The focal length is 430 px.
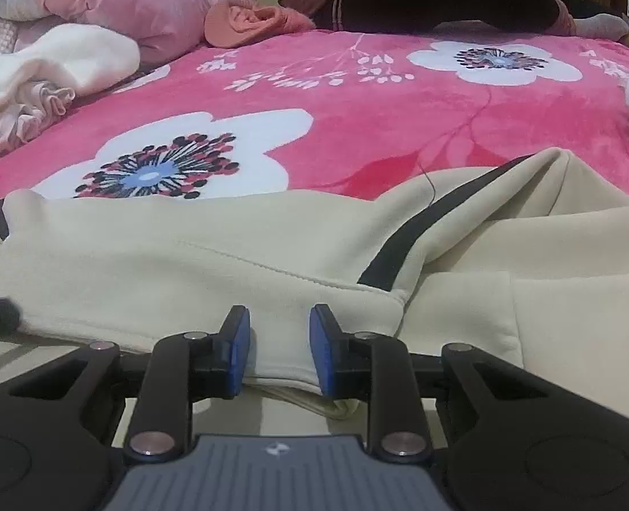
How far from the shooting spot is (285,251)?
0.168 meters

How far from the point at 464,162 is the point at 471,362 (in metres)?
0.218

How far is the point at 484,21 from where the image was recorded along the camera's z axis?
60.8cm

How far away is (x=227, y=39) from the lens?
0.691 metres

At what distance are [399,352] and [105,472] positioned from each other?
0.063 metres

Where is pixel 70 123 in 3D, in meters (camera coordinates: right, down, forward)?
(-0.300, -0.160, 0.448)

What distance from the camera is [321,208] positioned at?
0.186 metres

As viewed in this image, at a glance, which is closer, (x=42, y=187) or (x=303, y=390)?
(x=303, y=390)

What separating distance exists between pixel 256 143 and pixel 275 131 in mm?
26

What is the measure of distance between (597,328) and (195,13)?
77.5 cm

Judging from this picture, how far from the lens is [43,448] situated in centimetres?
4.9

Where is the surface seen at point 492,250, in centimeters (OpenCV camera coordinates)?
(7.4, -0.1, 16.8)

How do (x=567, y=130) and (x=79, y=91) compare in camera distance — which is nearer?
(x=567, y=130)

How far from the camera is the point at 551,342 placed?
0.121 metres

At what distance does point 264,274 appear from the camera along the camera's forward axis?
15.4 cm

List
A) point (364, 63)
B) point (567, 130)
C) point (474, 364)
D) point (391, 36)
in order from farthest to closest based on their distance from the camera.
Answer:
point (391, 36)
point (364, 63)
point (567, 130)
point (474, 364)

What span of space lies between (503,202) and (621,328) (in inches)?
3.08

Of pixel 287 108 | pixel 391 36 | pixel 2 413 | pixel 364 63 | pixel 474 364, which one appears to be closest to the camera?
pixel 2 413

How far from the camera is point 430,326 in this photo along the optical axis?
0.455 ft

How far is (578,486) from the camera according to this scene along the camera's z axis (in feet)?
0.151

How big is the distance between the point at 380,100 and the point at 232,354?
324 mm

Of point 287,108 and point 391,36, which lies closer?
point 287,108

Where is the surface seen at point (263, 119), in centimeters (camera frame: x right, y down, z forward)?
(-4.3, -11.7, 35.6)
